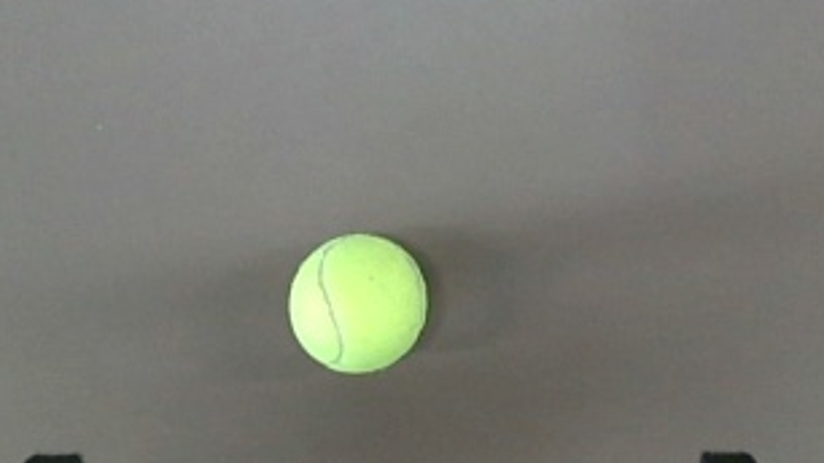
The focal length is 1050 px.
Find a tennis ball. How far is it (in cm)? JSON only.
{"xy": [359, 302], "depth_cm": 48.4}
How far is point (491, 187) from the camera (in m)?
0.537
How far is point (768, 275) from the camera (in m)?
0.540
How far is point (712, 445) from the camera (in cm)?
54.3
